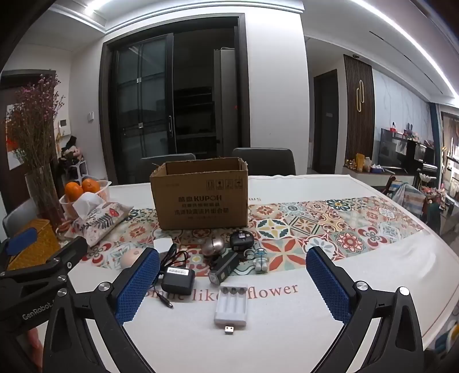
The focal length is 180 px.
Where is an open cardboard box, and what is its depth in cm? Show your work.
Location: (201, 195)
Edges: (152, 195), (248, 191)
Span in pixels = √((248 − 152)² + (195 − 191)²) = 96 px
True span ≈ 22.2 cm
Distance from the camera = focal length × true span / span in pixels = 180 × 22.2 / 96 = 41.6 cm
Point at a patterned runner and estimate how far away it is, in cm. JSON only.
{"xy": [338, 224], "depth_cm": 42.9}
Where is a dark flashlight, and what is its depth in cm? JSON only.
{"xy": [225, 267], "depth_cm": 29.0}
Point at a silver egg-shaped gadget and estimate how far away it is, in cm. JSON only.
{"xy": [213, 246], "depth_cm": 32.9}
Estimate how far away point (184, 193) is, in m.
0.39
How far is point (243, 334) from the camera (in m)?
0.19
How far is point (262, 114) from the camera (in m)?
1.45
